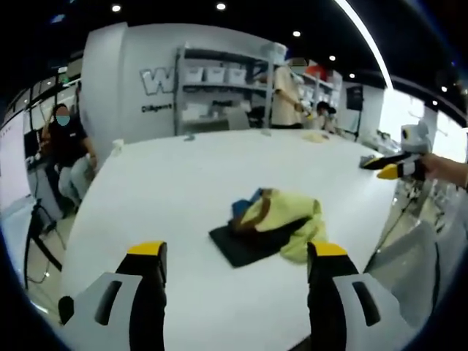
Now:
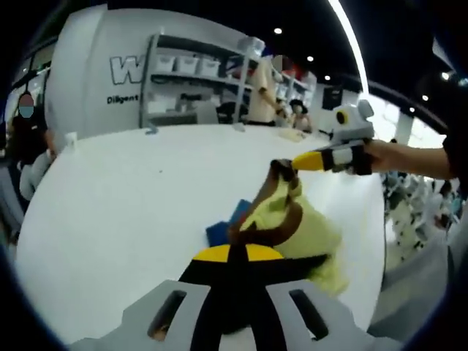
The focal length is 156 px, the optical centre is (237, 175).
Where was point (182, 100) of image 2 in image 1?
[213, 106]
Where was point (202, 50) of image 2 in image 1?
[228, 58]
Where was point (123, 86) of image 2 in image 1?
[156, 96]
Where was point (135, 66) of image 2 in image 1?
[166, 78]
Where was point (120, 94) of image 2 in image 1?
[154, 104]
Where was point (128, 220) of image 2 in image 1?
[178, 200]
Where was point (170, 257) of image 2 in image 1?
[206, 220]
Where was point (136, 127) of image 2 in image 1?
[172, 133]
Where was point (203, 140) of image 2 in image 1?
[234, 145]
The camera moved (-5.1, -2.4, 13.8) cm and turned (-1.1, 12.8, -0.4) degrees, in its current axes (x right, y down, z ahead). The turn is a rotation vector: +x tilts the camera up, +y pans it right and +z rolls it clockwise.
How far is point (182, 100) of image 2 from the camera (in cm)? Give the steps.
In image 1: (213, 106)
Lens distortion: too large to triangulate
Depth by eye ~ 238.9 cm
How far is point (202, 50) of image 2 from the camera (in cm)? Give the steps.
In image 1: (228, 58)
Lens distortion: too large to triangulate
Depth by eye ~ 193.6 cm
